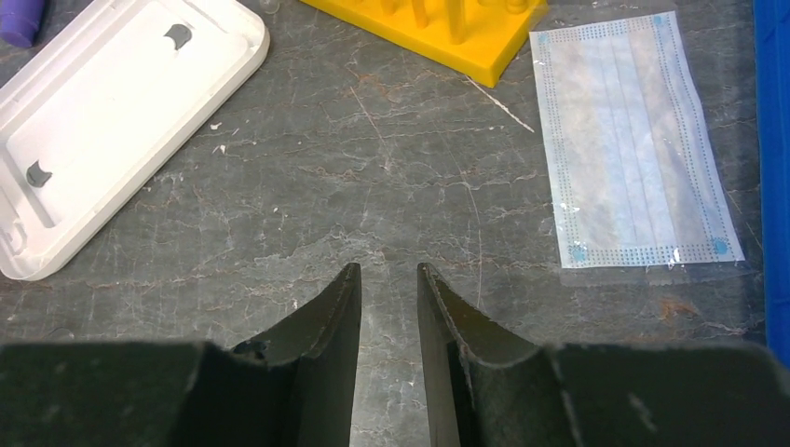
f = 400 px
Input: Suppose a depth sensor's output is colored so far things are bright and near things are dark. Which of the white lid or the pale blue rectangular face mask shows up darker?
Output: The pale blue rectangular face mask
Input: Measuring horizontal pixel position from the image's left edge, is the white lid nearer to that edge than the pale blue rectangular face mask?
Output: Yes
Input: If you cropped inward from the left edge of this photo, which would be cut off first, the white lid or the pale blue rectangular face mask?
Output: The white lid
